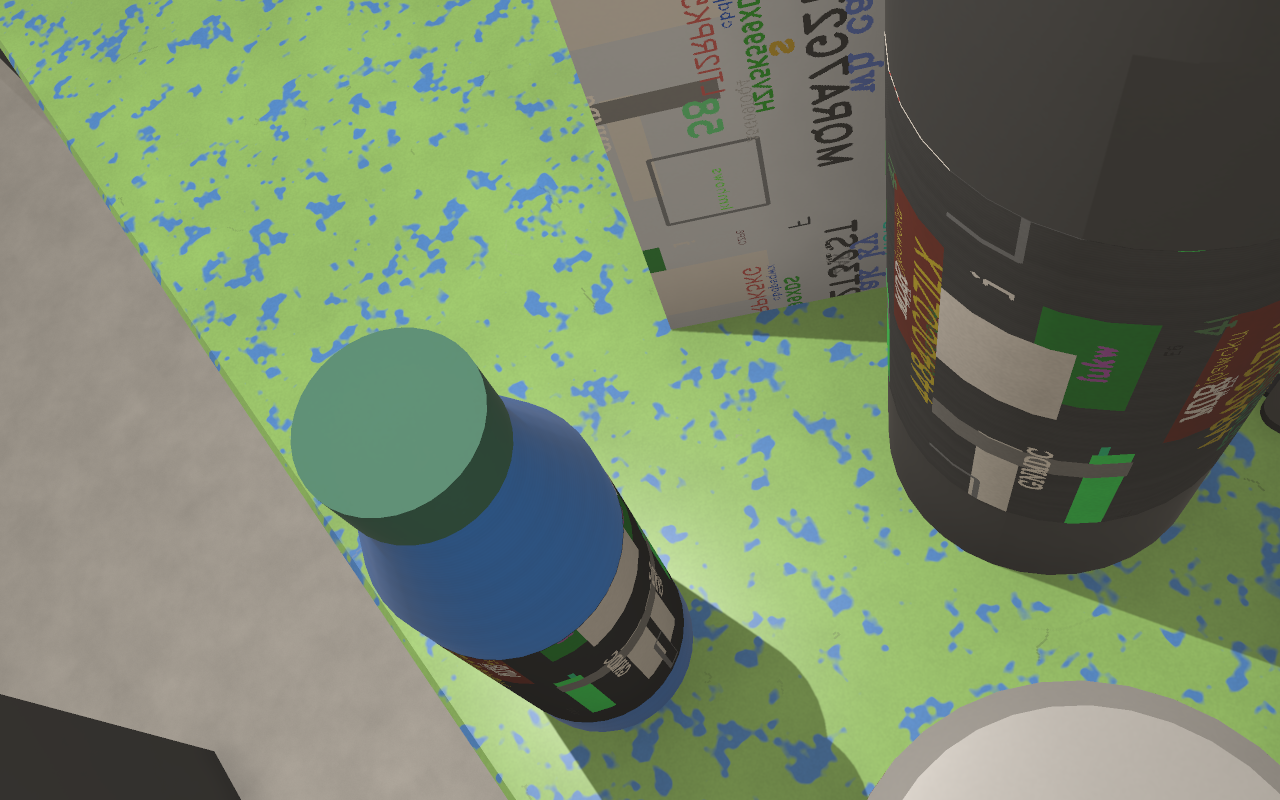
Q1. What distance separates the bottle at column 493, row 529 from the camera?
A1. 18.1 centimeters

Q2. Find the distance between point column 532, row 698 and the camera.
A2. 25.0 centimeters

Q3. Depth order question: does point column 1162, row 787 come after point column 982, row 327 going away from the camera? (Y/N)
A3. N

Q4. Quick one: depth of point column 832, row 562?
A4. 29.3 centimeters

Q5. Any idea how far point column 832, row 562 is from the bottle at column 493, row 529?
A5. 13.5 centimeters

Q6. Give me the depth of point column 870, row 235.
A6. 29.7 centimeters

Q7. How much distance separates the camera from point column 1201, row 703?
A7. 26.4 centimeters

